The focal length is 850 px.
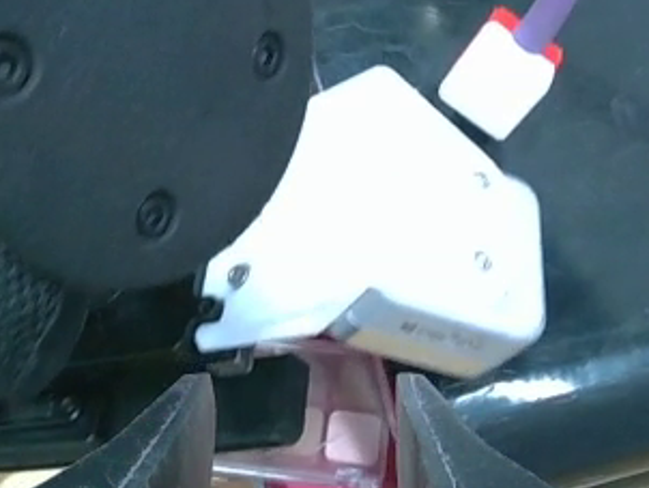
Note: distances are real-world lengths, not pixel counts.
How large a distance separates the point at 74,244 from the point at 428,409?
0.056 m

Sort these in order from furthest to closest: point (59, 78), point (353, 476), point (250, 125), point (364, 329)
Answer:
point (353, 476) → point (364, 329) → point (250, 125) → point (59, 78)

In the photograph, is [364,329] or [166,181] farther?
[364,329]

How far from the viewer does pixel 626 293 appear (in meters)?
0.234

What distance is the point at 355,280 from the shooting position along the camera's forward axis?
16.6cm

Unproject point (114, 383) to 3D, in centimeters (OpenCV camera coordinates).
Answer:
(-5.3, 3.5, 21.3)

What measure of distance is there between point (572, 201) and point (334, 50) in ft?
0.300

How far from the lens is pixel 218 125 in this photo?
0.112 m

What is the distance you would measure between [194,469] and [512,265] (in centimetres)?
8.1

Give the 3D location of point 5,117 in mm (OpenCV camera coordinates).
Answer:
(-34, -13, 90)

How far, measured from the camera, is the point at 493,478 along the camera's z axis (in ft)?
0.311

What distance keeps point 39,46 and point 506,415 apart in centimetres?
17.1

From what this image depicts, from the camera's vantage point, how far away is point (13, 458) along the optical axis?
0.726 ft

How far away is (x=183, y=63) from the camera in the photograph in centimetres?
10.5

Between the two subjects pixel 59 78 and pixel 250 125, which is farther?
pixel 250 125

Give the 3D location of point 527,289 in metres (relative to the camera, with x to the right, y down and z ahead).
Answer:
(0.043, 0.010, 0.177)

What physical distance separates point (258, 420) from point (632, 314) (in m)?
0.109

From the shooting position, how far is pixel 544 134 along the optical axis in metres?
0.258

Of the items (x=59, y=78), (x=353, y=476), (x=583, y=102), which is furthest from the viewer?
(x=353, y=476)

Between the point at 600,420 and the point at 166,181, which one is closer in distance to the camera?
the point at 166,181

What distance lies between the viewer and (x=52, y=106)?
0.094 m

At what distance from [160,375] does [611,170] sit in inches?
5.67

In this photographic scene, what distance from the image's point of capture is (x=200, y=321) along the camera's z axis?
0.615 feet
